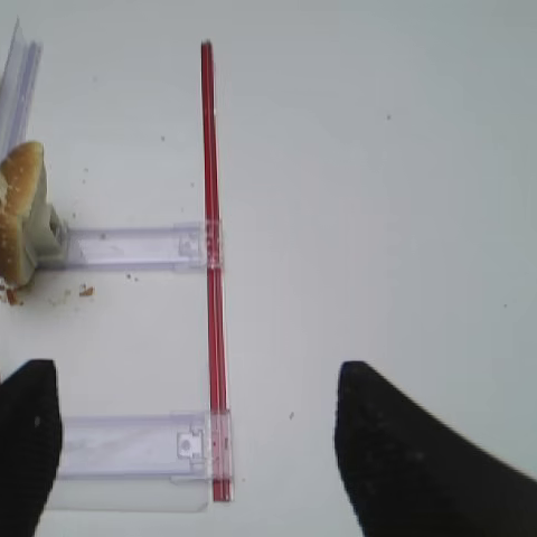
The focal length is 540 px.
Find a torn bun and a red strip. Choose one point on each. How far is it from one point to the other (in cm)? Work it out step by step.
Torn bun: at (22, 226), depth ≈ 32.4 cm
Red strip: at (216, 349), depth ≈ 35.9 cm
Offset in the image plane ≈ 14.0 cm
Depth offset = 35.9 - 32.4 = 3.5 cm
Total distance = √(offset in the image plane² + depth offset²) = √(14.0² + 3.5²) = 14.4 cm
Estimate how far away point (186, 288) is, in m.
0.385
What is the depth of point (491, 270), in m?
0.388
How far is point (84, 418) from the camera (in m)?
0.336
